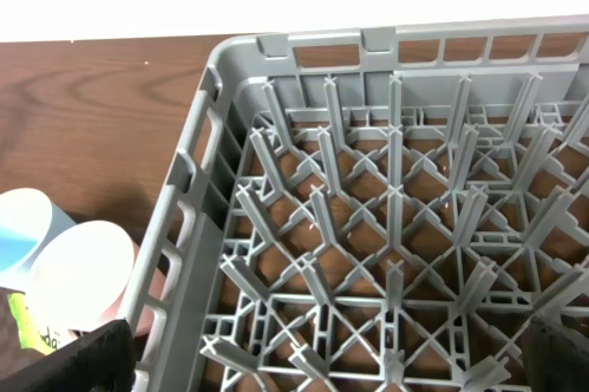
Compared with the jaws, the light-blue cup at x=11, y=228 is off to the left.
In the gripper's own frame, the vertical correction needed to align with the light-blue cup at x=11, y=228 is 7.3 centimeters down.
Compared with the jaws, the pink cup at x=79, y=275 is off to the left.
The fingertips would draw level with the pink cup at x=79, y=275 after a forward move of 14.6 centimeters.
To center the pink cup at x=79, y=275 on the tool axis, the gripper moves 17.2 centimeters left and 7.8 centimeters down.
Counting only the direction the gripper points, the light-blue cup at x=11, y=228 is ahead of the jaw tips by 20.5 centimeters.
